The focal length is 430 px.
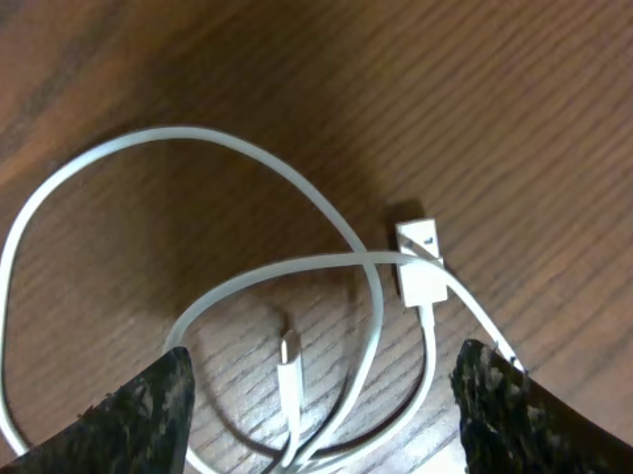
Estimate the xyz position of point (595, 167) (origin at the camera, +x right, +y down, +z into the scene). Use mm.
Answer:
(87, -22, 133)

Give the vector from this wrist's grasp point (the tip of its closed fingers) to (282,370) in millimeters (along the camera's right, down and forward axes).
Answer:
(-10, 7, 38)

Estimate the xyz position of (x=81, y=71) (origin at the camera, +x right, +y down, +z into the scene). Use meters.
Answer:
(-0.070, -0.049, 0.126)

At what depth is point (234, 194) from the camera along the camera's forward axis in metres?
0.130

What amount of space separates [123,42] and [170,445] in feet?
0.364

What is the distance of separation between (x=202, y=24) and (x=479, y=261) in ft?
0.364

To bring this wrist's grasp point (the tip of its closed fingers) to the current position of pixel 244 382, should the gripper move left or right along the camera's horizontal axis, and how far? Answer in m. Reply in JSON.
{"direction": "left", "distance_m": 0.022}

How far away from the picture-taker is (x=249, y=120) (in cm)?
12.8

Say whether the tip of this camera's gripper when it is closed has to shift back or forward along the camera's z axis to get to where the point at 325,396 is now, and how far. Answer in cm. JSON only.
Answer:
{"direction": "forward", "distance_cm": 4.0}

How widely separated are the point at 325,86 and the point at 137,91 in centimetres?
5.6

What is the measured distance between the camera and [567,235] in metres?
0.134

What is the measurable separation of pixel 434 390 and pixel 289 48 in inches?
4.54

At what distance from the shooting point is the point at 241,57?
127 mm

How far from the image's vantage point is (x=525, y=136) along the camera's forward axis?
5.18 inches

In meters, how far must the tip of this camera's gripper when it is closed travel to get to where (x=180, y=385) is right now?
0.030

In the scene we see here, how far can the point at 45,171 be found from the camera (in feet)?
0.418

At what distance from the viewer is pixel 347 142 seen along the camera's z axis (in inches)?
5.11

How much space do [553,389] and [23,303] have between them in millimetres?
170

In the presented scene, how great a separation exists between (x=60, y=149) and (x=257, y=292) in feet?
0.240

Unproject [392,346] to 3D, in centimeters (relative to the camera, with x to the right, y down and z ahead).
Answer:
(2.4, 3.5, 13.5)

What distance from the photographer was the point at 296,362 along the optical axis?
0.133 meters

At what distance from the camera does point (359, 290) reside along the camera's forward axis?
0.438 feet
